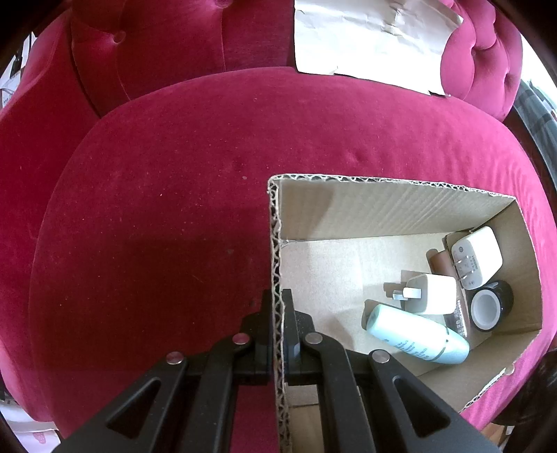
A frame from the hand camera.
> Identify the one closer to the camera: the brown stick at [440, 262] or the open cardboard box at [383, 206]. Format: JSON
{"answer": "open cardboard box"}
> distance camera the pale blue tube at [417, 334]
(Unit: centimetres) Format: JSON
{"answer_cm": 9.9}
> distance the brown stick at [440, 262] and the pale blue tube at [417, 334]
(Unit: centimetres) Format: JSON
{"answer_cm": 6.2}
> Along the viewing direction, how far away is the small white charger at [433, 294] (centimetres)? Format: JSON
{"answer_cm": 10.4}
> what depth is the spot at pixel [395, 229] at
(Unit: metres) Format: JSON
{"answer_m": 0.134}
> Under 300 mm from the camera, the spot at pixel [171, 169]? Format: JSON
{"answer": true}
